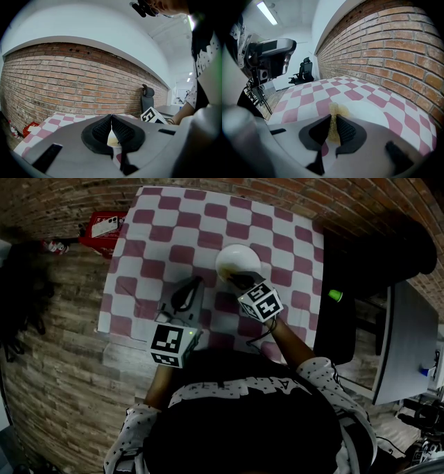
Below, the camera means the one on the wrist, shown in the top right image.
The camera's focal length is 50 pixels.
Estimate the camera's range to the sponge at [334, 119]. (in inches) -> 4 in.
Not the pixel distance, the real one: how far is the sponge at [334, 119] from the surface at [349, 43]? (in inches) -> 25 in.
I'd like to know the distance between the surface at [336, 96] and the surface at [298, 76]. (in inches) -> 79 in.
